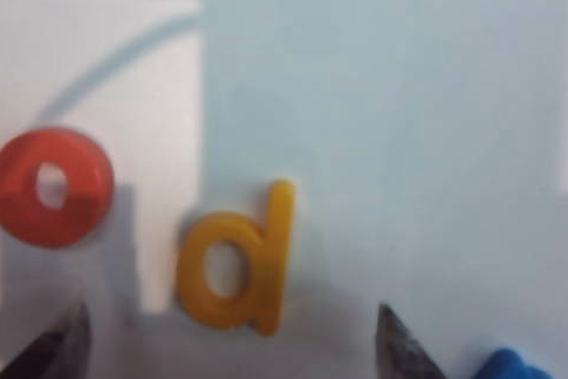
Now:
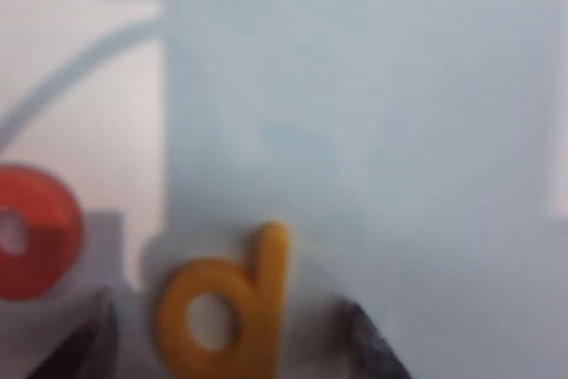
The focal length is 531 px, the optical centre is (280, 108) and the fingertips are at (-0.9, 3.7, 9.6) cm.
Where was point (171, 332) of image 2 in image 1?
[189, 277]
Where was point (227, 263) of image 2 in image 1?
[240, 215]
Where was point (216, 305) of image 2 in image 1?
[229, 251]
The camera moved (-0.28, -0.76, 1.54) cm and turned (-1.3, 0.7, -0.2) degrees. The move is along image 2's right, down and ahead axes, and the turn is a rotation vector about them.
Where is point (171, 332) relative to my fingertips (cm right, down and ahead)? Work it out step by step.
Same point in image 1: (189, 277)
Lens distortion: small
Without the rotation = (189, 277) rotated by (1.3, -0.7, 0.2) degrees = (182, 264)
Parallax in y = 264 - 332 = -68 px
Pixels from centre = 264 - 108 = 156 px
Depth = (focal length · move down - pixels from centre · move ahead) / parallax = (531 · (-0.76) - 156 · 1.54) / (-68) = (-403.56 - 240.24) / (-68) = -643.8 / (-68) = 9.5 cm
Right of the camera = (x - centre x) · depth / focal length = (171 - 280) · 9.5 / 531 = -2.0 cm
Down from the camera = (y - centre y) · depth / focal length = (332 - 108) · 9.5 / 531 = 4.0 cm
Offset = (right, down, depth) - fingertips = (-2.0, 4.0, 9.5) - (-0.9, 3.7, 9.6) = (-1.1, 0.3, -0.1) cm
Would the fingertips close on that exact spot? yes
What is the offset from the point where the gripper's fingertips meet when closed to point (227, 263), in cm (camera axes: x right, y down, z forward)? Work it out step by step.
Same point in image 1: (240, 215)
Lens distortion: small
Without the rotation = (240, 215) rotated by (1.3, -0.7, 0.2) degrees = (233, 202)
Parallax in y = 202 - 263 = -61 px
Pixels from centre = 202 - 108 = 94 px
Depth = (focal length · move down - pixels from centre · move ahead) / parallax = (531 · (-0.76) - 94 · 1.54) / (-61) = (-403.56 - 144.76) / (-61) = -548.32 / (-61) = 9.0 cm
Right of the camera = (x - centre x) · depth / focal length = (227 - 280) · 9.0 / 531 = -0.9 cm
Down from the camera = (y - centre y) · depth / focal length = (263 - 108) · 9.0 / 531 = 2.6 cm
Offset = (right, down, depth) - fingertips = (-0.9, 2.6, 9.0) - (-0.9, 3.7, 9.6) = (0.0, -1.1, -0.6) cm
Would the fingertips close on that exact spot? maybe
